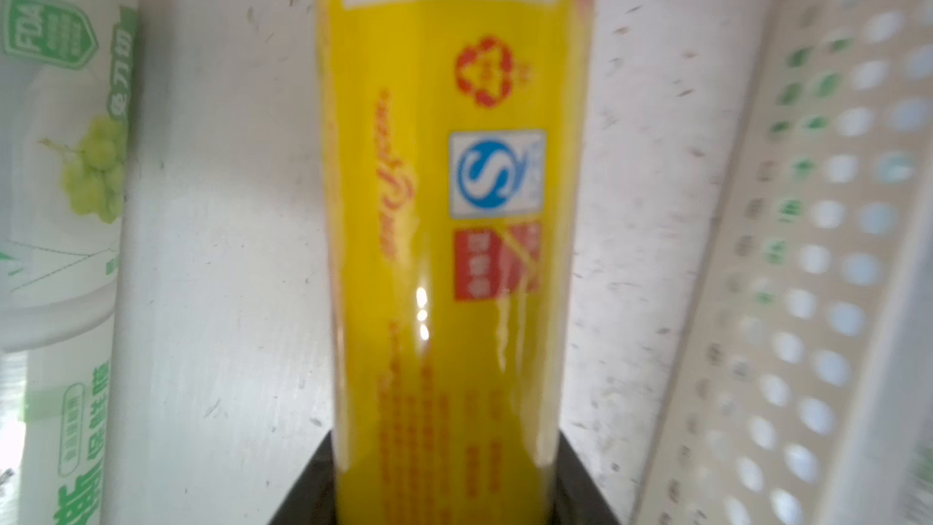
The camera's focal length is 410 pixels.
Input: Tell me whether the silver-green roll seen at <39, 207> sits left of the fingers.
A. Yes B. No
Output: A
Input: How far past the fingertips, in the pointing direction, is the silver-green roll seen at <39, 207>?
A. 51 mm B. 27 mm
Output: A
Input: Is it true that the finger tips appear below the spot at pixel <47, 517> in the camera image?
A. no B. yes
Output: A
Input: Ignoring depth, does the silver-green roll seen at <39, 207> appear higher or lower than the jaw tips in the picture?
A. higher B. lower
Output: A
